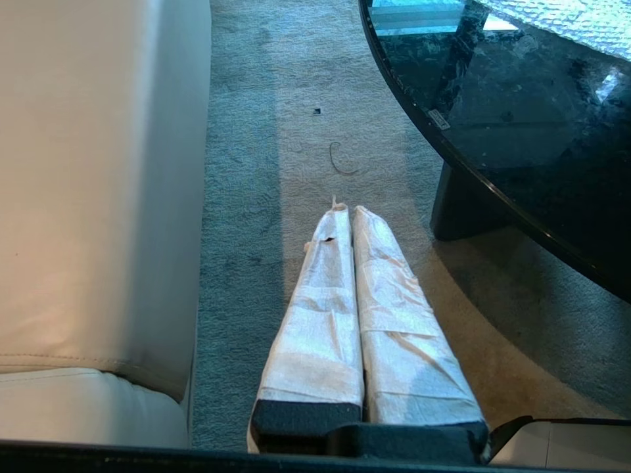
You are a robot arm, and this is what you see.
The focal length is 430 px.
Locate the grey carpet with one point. 257,165
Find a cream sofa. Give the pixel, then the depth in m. 40,184, 0.37 m
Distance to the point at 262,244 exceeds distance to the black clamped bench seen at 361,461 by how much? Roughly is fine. not in this picture
